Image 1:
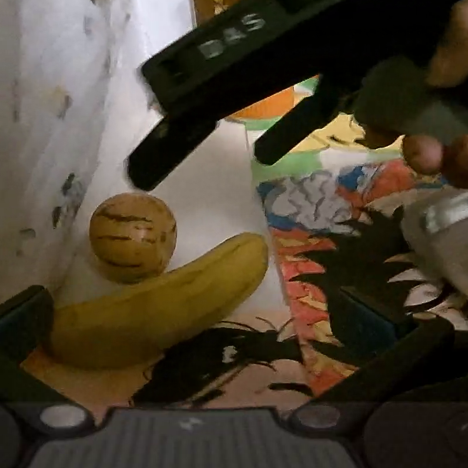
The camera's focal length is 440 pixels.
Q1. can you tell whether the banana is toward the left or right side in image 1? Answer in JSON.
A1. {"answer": "left"}

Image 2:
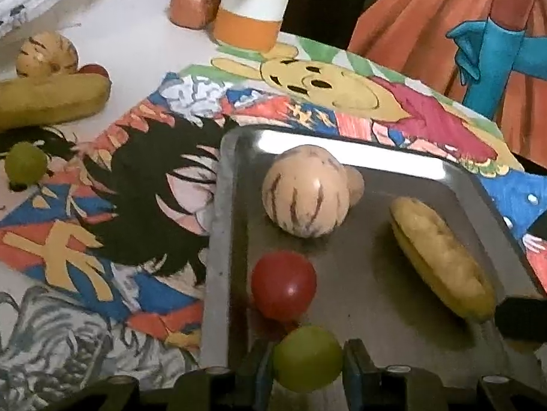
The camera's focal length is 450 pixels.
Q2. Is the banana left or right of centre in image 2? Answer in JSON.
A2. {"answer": "right"}

